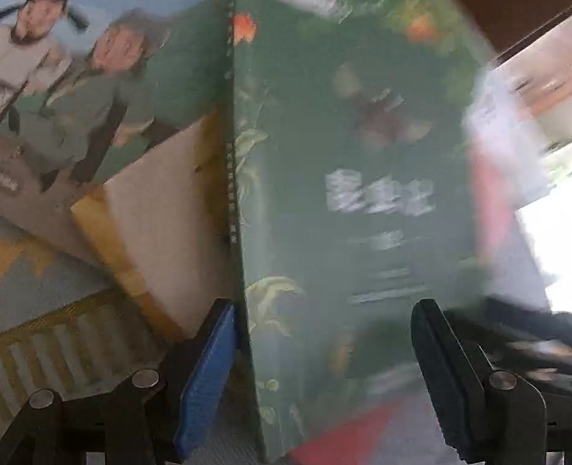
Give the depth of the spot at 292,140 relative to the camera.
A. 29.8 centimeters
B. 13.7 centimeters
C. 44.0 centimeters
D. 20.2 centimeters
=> B.
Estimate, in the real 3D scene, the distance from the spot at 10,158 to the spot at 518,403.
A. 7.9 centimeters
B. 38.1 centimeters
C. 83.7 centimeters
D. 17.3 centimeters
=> D.
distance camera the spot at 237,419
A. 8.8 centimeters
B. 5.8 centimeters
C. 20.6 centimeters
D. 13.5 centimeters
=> D.
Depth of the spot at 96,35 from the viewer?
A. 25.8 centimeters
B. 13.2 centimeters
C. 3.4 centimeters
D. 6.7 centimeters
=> B.
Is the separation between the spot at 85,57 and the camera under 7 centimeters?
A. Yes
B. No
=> B.
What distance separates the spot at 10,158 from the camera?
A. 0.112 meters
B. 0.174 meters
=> A.
